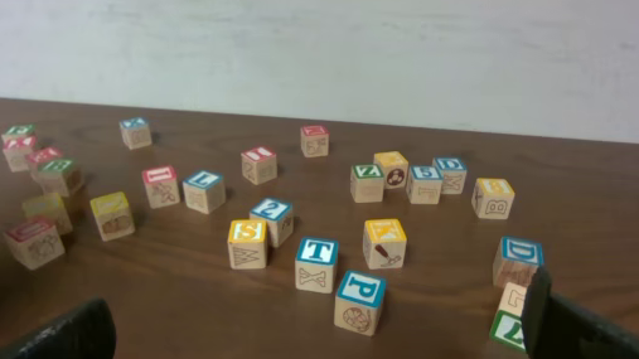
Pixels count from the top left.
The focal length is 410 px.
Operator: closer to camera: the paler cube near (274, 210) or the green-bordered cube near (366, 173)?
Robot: The paler cube
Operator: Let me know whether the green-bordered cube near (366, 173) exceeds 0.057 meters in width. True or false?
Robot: False
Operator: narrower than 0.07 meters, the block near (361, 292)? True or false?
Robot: True
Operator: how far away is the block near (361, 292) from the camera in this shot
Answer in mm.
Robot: 281 millimeters
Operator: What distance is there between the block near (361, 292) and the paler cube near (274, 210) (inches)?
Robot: 4.7 inches
